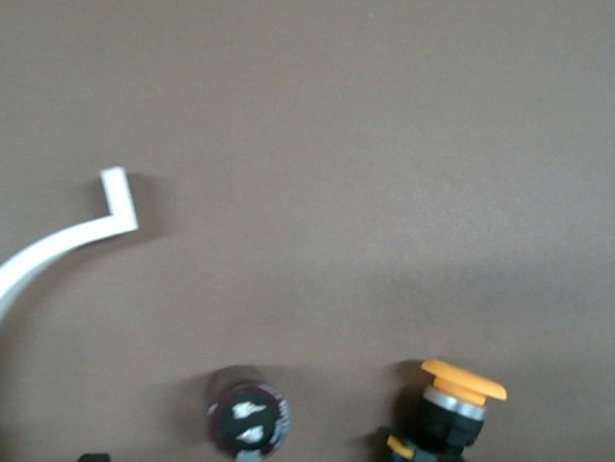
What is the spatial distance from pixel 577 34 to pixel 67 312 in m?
0.284

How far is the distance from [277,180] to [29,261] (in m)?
0.107

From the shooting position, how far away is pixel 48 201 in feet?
0.753

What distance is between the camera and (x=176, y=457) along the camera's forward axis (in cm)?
22.9

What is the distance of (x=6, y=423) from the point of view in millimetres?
216

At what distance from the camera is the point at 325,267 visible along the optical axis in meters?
0.251

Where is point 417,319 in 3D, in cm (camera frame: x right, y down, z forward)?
(5.2, 4.2, 25.8)

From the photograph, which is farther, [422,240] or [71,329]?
[422,240]

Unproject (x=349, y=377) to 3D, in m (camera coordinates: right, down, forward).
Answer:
(0.019, 0.068, 0.248)

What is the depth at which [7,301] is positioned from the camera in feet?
0.697

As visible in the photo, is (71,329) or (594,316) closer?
(71,329)

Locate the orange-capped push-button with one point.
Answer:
(445, 451)

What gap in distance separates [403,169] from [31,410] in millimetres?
194

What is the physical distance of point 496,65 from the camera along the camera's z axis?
0.281 metres

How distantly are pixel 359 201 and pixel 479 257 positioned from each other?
6.6cm

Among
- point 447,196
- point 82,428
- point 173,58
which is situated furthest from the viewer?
point 447,196

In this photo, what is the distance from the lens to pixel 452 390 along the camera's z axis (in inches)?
9.25

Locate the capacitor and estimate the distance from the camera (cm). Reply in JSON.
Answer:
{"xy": [250, 421], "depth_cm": 19.3}

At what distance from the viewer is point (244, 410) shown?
0.193m
